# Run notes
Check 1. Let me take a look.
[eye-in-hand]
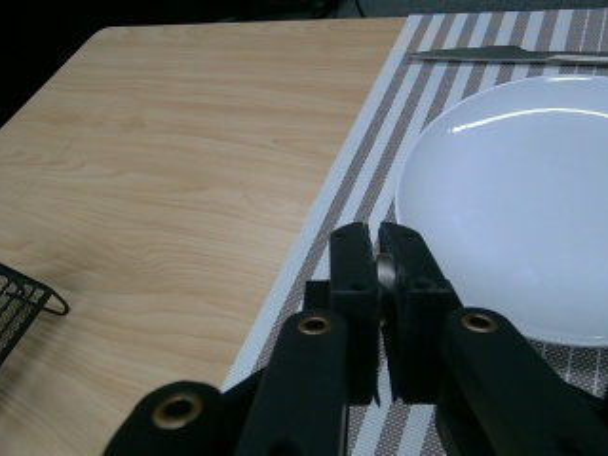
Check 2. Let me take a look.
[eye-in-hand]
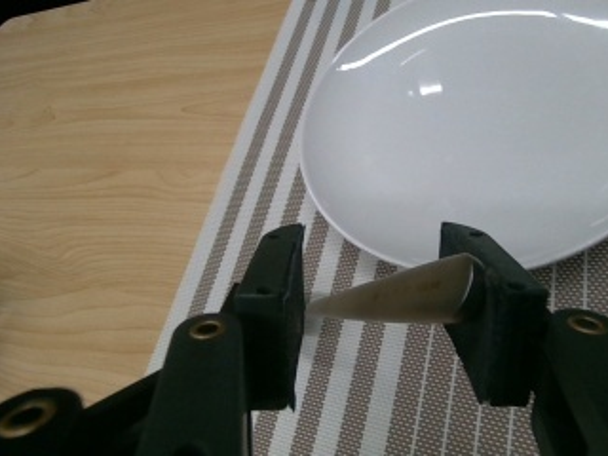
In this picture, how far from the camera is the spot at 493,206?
approximately 20.5 centimeters
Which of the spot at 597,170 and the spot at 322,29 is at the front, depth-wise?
the spot at 597,170
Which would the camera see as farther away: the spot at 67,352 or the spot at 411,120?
the spot at 67,352
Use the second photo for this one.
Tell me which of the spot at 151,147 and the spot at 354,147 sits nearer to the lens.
the spot at 354,147
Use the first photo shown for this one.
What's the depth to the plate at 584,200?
approximately 24.7 centimeters
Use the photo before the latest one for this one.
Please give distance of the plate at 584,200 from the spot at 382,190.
approximately 13.3 centimeters
